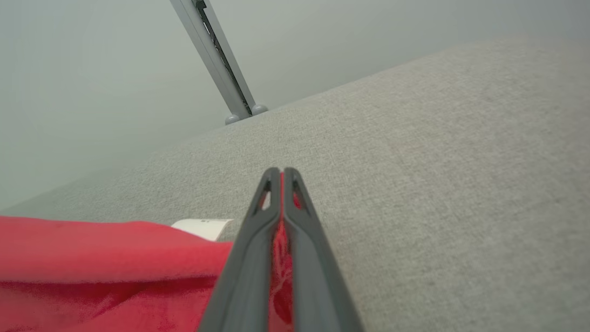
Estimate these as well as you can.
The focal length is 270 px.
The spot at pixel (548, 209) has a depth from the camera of 139mm.
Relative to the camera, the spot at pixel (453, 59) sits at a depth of 290mm.
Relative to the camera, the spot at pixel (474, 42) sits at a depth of 319mm.
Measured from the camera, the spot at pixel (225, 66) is 575mm away.
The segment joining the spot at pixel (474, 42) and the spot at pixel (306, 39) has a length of 323mm.
